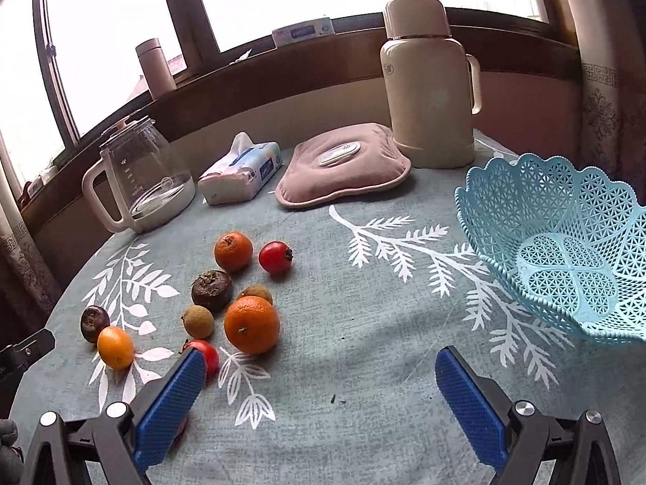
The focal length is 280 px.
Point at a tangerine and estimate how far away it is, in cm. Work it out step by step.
Position in the image: (250, 320)
Edges: (251, 296), (251, 354)
Apparent size = 354 - 296 = 58 px
Real size ≈ 3.9 cm
Depth = focal length × real size / apparent size = 280 × 3.9 / 58 = 18.8 cm
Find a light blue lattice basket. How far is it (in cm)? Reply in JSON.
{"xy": [552, 208], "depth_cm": 20.1}
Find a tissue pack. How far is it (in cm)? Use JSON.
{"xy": [235, 179], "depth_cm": 37.9}
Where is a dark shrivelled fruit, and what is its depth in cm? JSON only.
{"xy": [212, 287], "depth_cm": 23.7}
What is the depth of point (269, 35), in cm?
52.6
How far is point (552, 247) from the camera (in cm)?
18.3
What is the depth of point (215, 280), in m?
0.242
